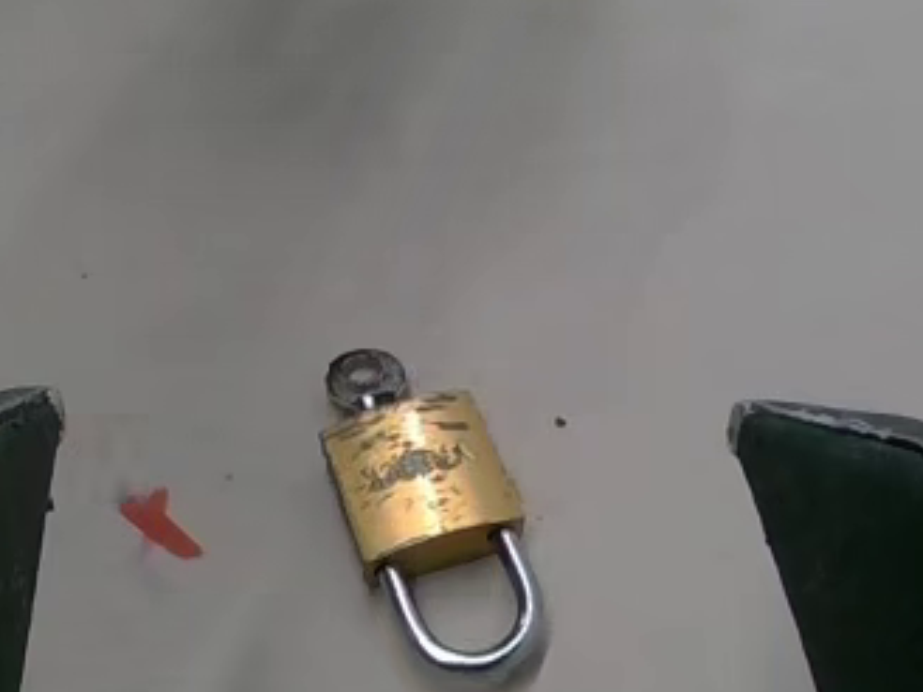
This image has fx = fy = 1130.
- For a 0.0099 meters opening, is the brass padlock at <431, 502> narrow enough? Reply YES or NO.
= NO
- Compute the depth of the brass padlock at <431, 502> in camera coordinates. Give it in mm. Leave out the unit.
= 148
